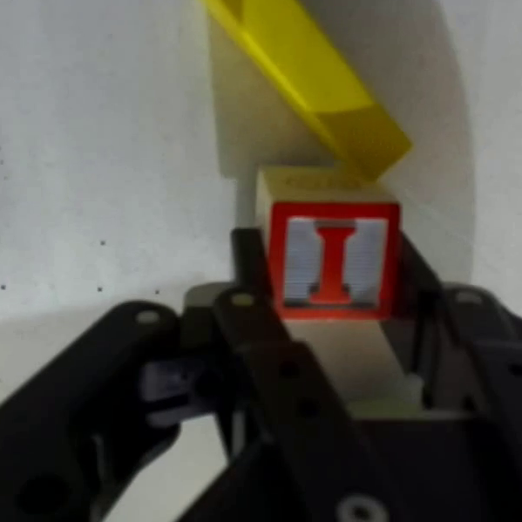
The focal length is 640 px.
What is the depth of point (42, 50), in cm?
16.5
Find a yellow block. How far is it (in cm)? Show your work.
Position in the image: (254, 6)
Edges: (278, 89), (332, 46)
Size in the image = sqrt((332 - 278)^2 + (89 - 46)^2) = 69 px
Real size ≈ 1.6 cm
Distance from the camera = focal length * real size / size in the image = 640 * 1.6 / 69 = 14.8 cm
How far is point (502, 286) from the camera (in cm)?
19.7
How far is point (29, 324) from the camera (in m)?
0.19
